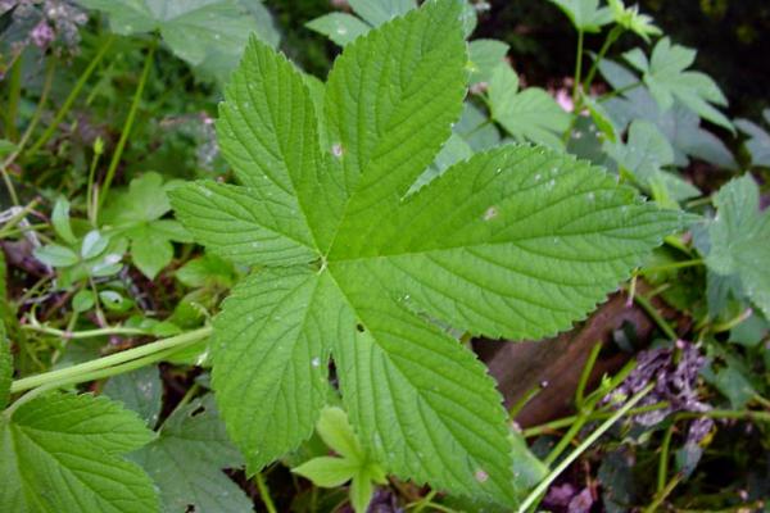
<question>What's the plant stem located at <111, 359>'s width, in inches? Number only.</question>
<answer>0.1</answer>
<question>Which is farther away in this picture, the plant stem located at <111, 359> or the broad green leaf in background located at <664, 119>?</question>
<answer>broad green leaf in background</answer>
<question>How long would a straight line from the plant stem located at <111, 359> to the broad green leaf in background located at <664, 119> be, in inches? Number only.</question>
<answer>10.5</answer>
